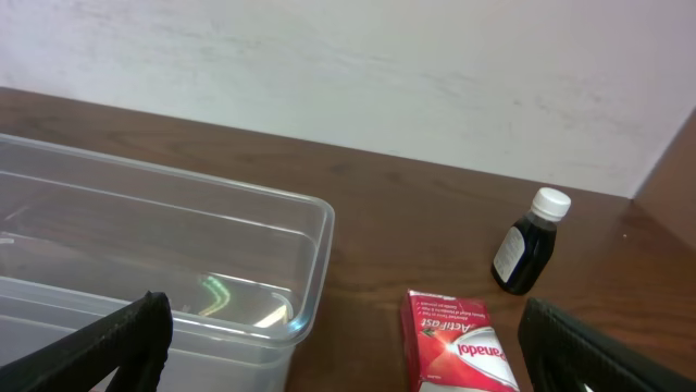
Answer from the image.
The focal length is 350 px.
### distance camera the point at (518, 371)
28.8cm, roughly.

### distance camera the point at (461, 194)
54.2cm, roughly.

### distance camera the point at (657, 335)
35.4cm, roughly.

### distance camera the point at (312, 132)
60.1cm, roughly.

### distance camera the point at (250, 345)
18.5cm, roughly.

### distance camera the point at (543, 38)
51.9cm, roughly.

